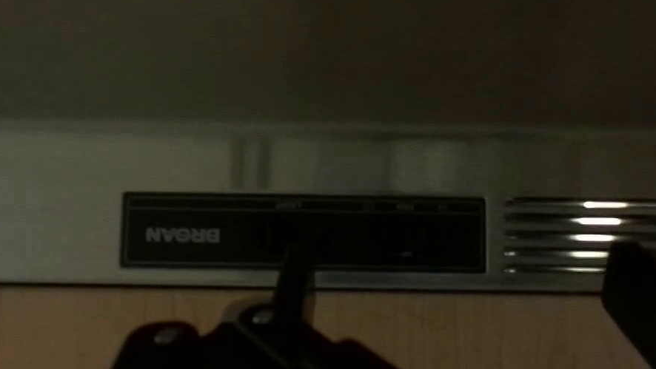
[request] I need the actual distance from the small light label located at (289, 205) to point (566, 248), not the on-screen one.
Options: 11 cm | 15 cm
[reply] 11 cm
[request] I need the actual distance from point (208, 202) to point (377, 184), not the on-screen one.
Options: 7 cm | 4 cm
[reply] 7 cm
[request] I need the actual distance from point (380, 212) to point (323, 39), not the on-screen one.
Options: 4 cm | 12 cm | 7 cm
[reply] 7 cm
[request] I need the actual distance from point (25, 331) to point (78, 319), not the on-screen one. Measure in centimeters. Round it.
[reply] 2 cm
